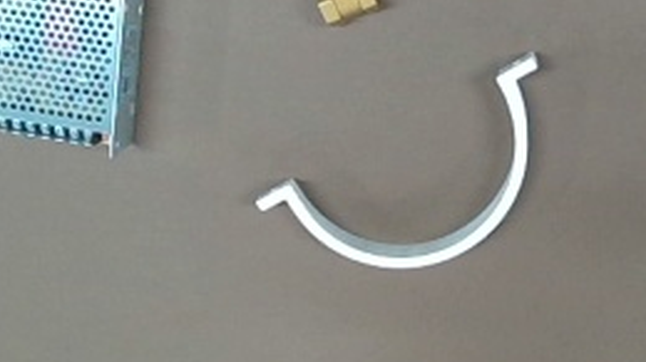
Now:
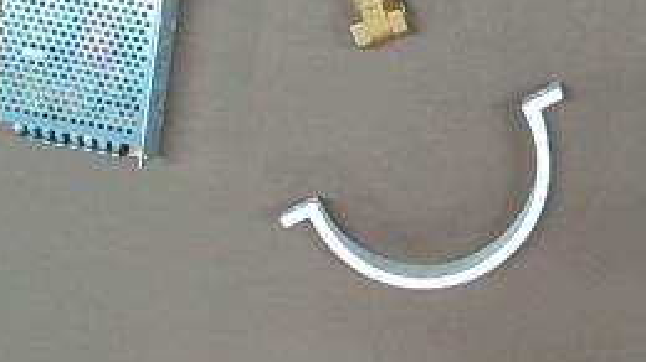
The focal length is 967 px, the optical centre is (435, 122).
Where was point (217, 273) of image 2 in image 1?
[197, 261]
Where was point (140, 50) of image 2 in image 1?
[105, 36]
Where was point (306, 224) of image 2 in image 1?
[283, 207]
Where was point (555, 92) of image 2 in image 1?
[530, 63]
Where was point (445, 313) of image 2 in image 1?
[429, 293]
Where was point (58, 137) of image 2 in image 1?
[28, 128]
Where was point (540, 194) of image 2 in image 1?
[519, 167]
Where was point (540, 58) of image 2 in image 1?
[514, 28]
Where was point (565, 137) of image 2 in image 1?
[543, 108]
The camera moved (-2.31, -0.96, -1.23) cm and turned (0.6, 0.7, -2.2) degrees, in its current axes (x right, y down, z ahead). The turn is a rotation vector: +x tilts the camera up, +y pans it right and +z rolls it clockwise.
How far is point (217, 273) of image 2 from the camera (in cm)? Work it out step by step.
Same point in image 1: (197, 261)
Lens distortion: small
With the camera's turn undone = (197, 261) rotated by (-0.6, -0.7, 2.2) degrees = (179, 262)
Shift in x = 179 - 217 = -38 px
Pixels from centre = 179 - 435 = -256 px
Depth = (focal length * move right - pixels from centre * move ahead) / shift = (967 * (-2.31) - (-256) * (-1.23)) / (-38) = (-2233.77 - 314.88) / (-38) = -2548.65 / (-38) = 67.1 cm
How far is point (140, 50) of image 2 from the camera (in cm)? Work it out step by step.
Same point in image 1: (105, 36)
Lens distortion: small
With the camera's turn undone = (105, 36) rotated by (-0.6, -0.7, 2.2) degrees = (95, 33)
Shift in x = 95 - 140 = -45 px
Pixels from centre = 95 - 435 = -340 px
Depth = (focal length * move right - pixels from centre * move ahead) / shift = (967 * (-2.31) - (-340) * (-1.23)) / (-45) = (-2233.77 - 418.2) / (-45) = -2651.97 / (-45) = 58.9 cm
